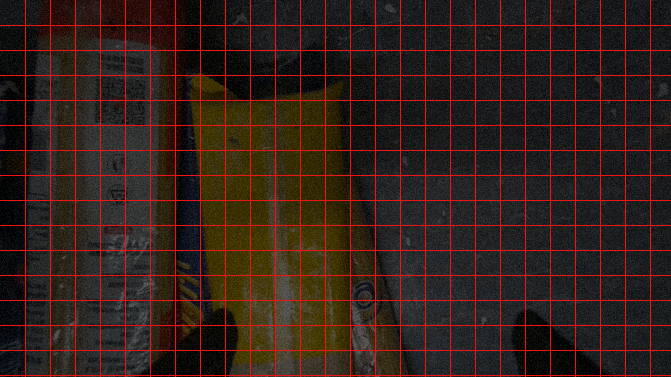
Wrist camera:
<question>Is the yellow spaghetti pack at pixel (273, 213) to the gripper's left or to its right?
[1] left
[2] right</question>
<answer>[1]</answer>
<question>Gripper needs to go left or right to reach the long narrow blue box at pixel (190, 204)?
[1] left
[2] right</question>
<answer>[1]</answer>
